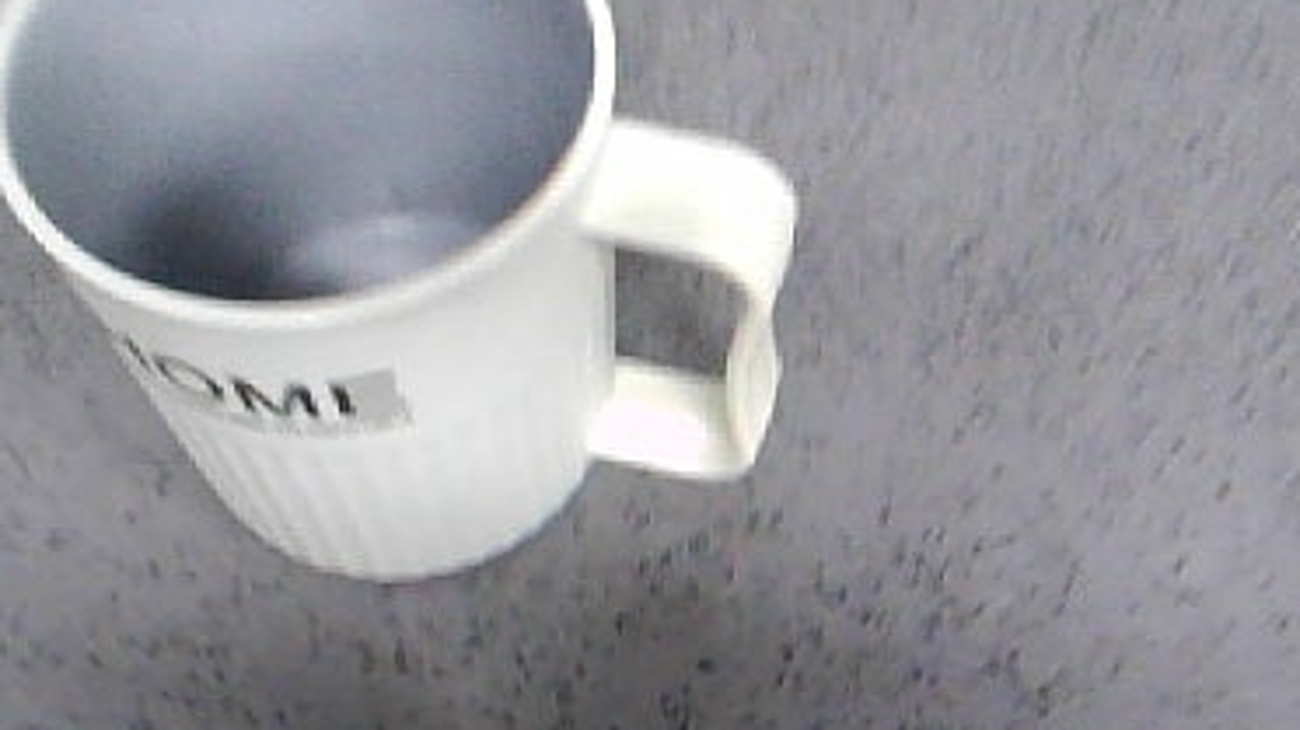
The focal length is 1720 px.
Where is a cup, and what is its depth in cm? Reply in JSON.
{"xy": [298, 117], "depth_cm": 29.4}
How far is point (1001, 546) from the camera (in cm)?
29.7
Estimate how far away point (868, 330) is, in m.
0.32
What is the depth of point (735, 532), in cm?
30.0
